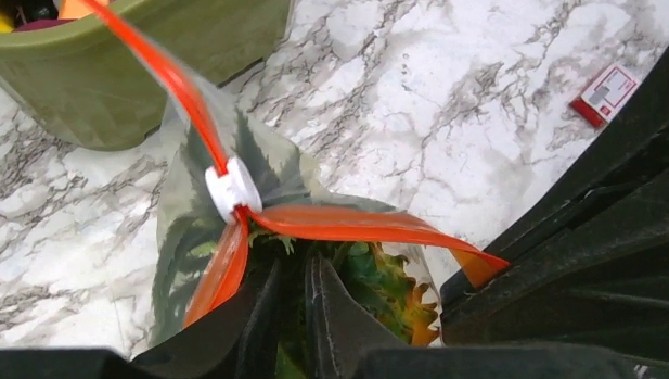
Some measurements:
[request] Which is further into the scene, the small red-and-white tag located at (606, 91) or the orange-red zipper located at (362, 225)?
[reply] small red-and-white tag
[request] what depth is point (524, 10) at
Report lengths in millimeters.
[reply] 515
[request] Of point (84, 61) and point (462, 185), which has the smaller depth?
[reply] point (84, 61)
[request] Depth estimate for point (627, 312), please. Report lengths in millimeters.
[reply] 122
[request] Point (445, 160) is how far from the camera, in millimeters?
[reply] 432
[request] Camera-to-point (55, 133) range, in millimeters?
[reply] 339
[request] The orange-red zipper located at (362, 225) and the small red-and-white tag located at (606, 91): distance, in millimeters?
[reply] 451
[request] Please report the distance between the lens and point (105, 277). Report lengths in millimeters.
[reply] 344
